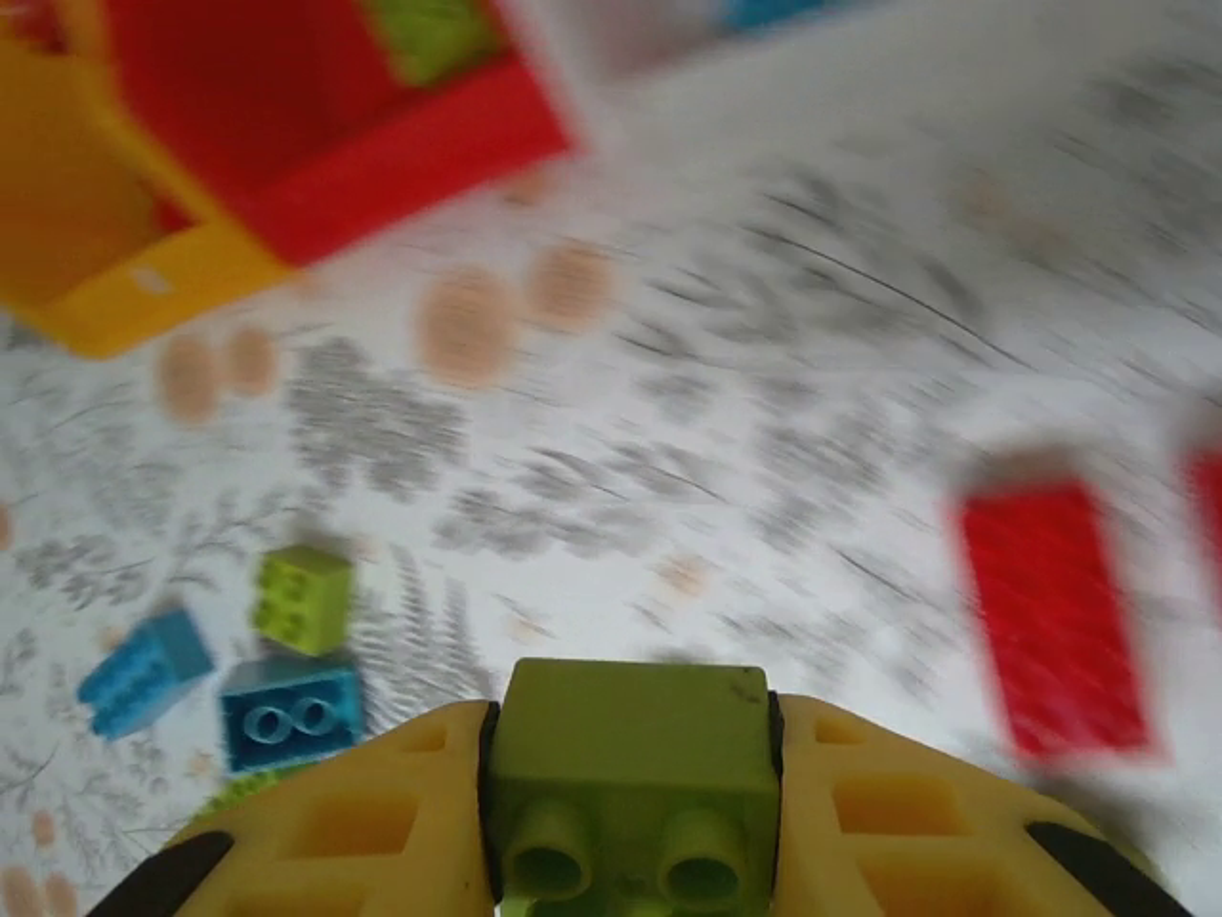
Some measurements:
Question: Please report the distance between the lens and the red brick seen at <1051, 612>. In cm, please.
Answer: From where the picture was taken, the red brick seen at <1051, 612> is about 17.0 centimeters away.

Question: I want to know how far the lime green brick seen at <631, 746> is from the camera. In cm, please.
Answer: From the viewpoint of this photo, the lime green brick seen at <631, 746> is 8.1 centimeters away.

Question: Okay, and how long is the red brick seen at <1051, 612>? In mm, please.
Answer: The real-world length of the red brick seen at <1051, 612> comes to approximately 62 millimeters.

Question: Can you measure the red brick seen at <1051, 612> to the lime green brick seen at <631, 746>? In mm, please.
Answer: The segment joining the red brick seen at <1051, 612> and the lime green brick seen at <631, 746> has a length of 132 millimeters.

